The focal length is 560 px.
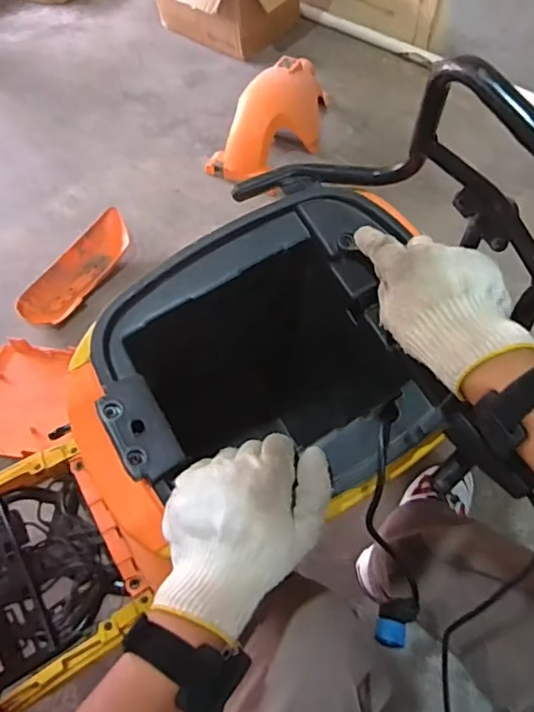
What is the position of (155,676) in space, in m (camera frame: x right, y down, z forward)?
(-0.066, 0.190, 0.352)

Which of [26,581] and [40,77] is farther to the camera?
[40,77]

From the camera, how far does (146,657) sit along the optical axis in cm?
36.6

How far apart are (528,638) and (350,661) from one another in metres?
0.23

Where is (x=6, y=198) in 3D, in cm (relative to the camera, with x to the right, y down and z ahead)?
(-70.2, -43.0, 149.6)

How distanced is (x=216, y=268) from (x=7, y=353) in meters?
0.84

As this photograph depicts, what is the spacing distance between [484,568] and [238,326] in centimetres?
42.3

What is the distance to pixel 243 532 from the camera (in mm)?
397

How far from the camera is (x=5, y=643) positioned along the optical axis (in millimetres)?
722

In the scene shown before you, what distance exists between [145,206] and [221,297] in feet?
2.69

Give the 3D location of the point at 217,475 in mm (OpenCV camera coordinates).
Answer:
(-35, 85, 414)

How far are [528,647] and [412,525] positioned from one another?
0.27m

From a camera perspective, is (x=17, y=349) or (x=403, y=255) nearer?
(x=403, y=255)

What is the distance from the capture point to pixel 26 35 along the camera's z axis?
1.87 metres

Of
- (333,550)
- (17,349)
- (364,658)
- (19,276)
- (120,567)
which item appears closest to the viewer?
(364,658)

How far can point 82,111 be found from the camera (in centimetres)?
165.1

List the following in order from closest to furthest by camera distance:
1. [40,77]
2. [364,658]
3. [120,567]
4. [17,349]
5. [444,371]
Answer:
[444,371] < [364,658] < [120,567] < [17,349] < [40,77]

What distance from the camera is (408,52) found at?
5.637ft

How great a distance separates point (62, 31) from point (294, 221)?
1.82 meters

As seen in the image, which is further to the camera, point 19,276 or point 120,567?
point 19,276

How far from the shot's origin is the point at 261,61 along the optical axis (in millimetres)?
1814

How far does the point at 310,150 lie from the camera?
1.52 meters

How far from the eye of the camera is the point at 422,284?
0.41 m
